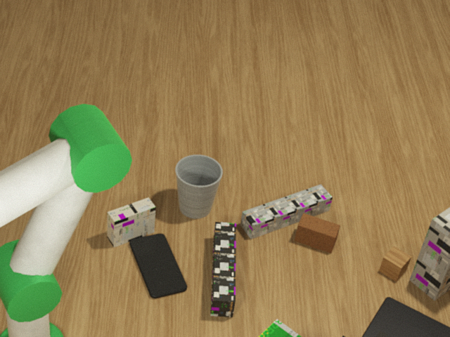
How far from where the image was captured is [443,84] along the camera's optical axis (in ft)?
6.939

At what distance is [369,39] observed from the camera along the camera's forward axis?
223.0cm

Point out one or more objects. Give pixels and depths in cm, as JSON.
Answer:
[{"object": "cube", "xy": [395, 263], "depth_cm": 161.1}]

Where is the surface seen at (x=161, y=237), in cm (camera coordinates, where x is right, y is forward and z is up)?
(-12.1, 164.4, -13.2)

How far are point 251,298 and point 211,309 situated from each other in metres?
0.087

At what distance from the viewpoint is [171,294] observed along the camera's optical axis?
1.553m

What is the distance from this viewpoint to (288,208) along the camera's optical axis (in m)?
1.691

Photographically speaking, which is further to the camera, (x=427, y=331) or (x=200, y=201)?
(x=200, y=201)

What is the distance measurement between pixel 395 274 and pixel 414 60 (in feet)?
2.458

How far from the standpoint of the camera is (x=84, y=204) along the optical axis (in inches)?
47.79

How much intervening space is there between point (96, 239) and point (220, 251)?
0.241 metres

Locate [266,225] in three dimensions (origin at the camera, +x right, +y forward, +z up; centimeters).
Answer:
(8.1, 166.9, -10.9)

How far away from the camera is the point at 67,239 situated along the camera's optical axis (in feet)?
4.075

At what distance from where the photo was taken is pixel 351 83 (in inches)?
82.00

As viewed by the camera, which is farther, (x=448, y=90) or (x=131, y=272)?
(x=448, y=90)

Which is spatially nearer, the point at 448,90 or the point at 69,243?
the point at 69,243

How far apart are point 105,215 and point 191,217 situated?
0.548ft

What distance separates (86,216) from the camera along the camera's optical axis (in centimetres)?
167.7
